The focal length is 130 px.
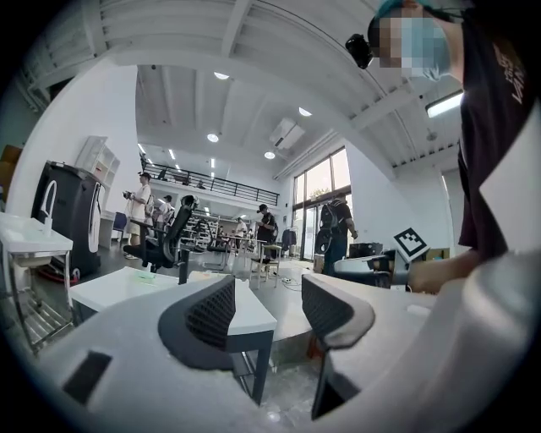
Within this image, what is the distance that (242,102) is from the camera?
4395mm

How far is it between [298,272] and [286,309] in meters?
2.072

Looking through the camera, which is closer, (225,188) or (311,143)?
(311,143)

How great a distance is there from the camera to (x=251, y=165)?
289.12 inches

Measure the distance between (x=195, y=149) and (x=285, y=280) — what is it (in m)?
7.528

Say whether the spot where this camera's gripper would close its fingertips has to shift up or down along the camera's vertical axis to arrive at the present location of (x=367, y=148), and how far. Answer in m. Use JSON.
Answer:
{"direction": "up", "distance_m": 1.191}

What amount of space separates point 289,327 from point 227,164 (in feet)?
25.914

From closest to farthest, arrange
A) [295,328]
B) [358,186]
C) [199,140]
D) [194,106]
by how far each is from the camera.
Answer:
[295,328], [358,186], [194,106], [199,140]

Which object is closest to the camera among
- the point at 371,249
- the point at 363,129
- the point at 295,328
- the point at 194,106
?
the point at 295,328

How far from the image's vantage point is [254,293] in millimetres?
1604

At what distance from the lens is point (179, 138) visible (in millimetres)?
5461

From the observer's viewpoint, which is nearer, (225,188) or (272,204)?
(225,188)

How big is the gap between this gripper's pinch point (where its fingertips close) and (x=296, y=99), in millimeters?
1892

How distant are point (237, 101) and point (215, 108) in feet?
3.694

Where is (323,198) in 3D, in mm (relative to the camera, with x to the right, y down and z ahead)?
(2172, -616, 5031)

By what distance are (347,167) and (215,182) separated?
20.869ft

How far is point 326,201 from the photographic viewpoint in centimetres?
486.8

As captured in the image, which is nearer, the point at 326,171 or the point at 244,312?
the point at 244,312

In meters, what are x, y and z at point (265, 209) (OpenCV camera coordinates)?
(-0.131, -0.089, 2.877)

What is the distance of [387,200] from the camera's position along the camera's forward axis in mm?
2525

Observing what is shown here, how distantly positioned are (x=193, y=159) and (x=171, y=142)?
160.9cm

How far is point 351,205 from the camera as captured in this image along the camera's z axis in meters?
3.765

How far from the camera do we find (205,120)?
5.229m

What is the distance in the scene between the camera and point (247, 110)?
4.764 metres

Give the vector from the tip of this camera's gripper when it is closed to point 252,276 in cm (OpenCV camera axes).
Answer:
(-38.4, 123.1, 231.6)

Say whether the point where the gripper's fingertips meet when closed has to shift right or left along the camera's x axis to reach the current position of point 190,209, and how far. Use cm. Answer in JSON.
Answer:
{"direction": "left", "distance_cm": 95.3}

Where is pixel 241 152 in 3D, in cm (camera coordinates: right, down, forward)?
(-173.1, -356.6, 698.7)
